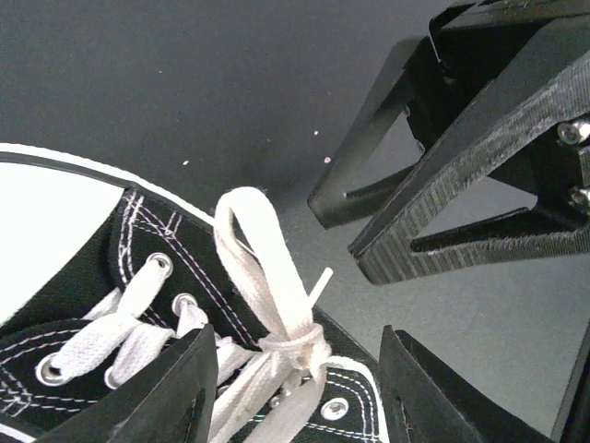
- Need to know if the knot at column 300, row 346 is further from the camera than the spot at column 517, row 115.
- yes
- Note to self: check how much farther the spot at column 160, row 150 is from the camera than the spot at column 351, row 386.
- about 48 mm
- Seen from the camera, which is farther off, the spot at column 132, row 222 or the spot at column 372, row 304?
- the spot at column 372, row 304
- What is the distance between the camera and the spot at column 515, row 303?
- about 245 mm
